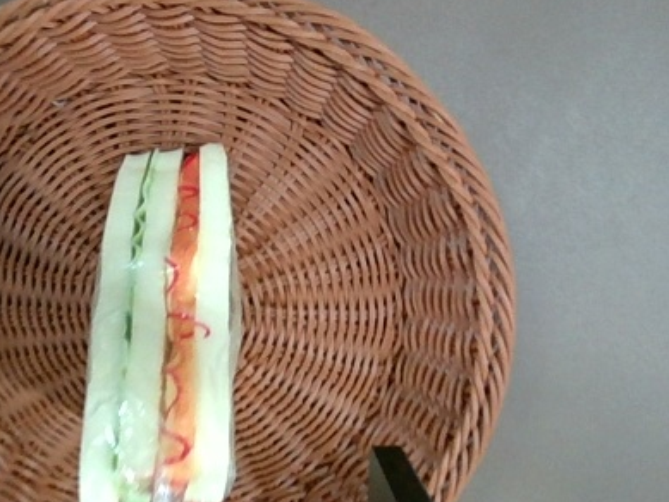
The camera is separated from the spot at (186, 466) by 0.213 m.
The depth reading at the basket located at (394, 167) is 0.293 m.
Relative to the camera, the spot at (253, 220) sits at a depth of 0.309 m.
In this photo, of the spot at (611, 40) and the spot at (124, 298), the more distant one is the spot at (611, 40).
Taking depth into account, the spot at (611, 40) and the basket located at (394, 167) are 0.125 m apart.
